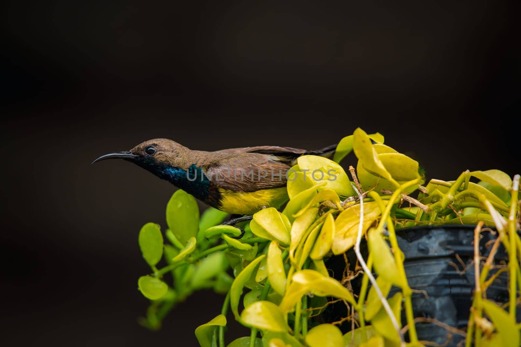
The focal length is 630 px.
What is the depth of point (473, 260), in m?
0.181
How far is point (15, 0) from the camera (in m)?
0.363
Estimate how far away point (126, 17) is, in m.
0.377
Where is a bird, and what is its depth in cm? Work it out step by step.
Pixel: (221, 172)
Endpoints: (96, 159), (328, 155)
Size in the image = sqrt((328 - 96)^2 + (159 - 155)^2) = 232 px
Real size ≈ 10.3 cm
Distance = focal length * real size / size in the image = 630 * 10.3 / 232 = 28.0 cm
